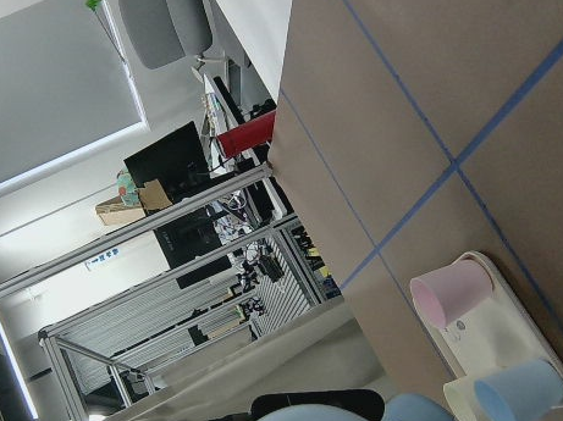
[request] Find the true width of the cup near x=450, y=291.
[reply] 6.3 centimetres
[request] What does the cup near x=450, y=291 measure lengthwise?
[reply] 10.4 centimetres
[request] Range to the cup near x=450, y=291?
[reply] 71.9 centimetres
